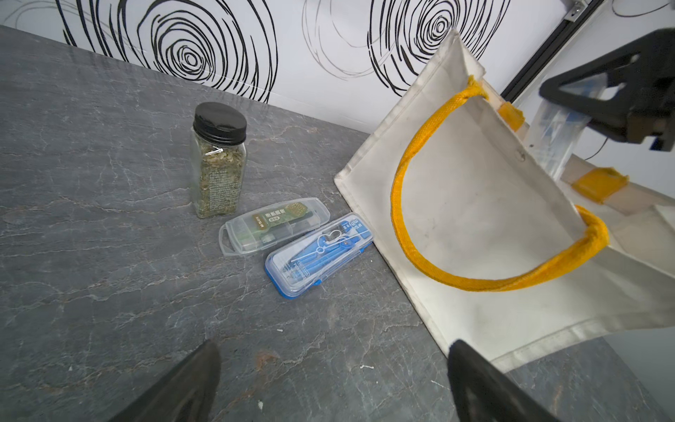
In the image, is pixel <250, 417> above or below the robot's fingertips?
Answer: Pixel <250, 417> appears below the robot's fingertips in the image.
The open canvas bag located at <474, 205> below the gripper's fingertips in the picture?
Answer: No.
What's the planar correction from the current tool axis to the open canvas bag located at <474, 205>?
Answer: The alignment correction needed for the open canvas bag located at <474, 205> in the end effector's frame is 6.5in right and 1.2in down.
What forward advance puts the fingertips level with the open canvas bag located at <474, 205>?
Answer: Estimated 7.6in.
